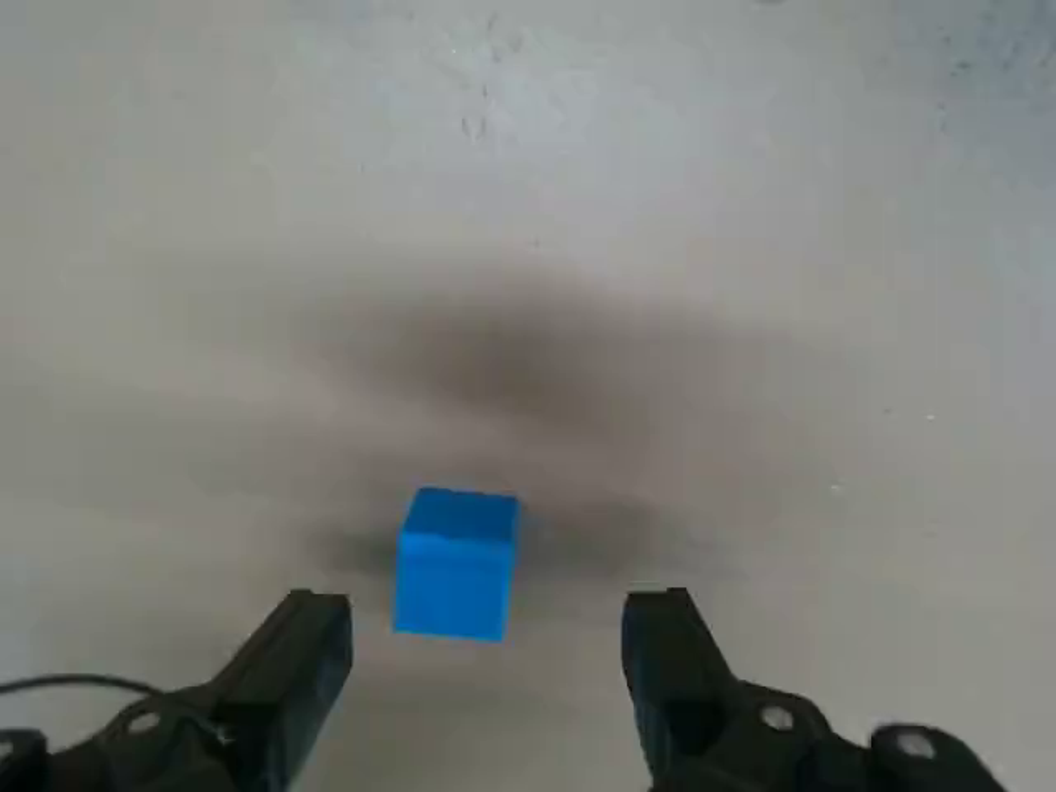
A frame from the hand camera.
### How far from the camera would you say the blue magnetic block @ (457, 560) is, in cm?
18.5

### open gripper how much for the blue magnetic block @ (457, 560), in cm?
3.4

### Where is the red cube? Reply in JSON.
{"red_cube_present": false, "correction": "The cube is blue, and it sits between the gripper's fingers, left of centre."}

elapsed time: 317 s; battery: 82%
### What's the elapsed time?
The elapsed time is 317 s.

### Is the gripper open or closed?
The gripper is open.

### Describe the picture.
A blue cube sits on a plain, pale surface between the two black fingers of a gripper, with soft shadows around it.

